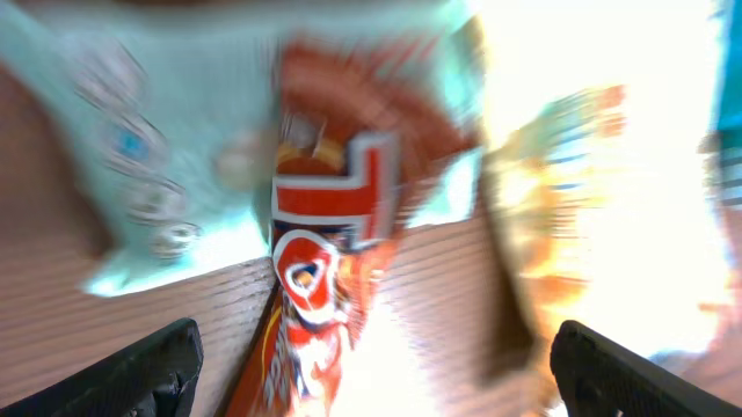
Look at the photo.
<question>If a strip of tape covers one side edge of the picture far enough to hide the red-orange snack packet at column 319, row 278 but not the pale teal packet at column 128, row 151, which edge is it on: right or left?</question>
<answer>Right.</answer>
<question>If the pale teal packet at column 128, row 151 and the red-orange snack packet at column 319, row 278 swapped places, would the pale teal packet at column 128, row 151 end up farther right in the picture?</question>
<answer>Yes.</answer>
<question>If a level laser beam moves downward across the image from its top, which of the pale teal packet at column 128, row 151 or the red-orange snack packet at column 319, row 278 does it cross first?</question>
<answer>The pale teal packet.</answer>
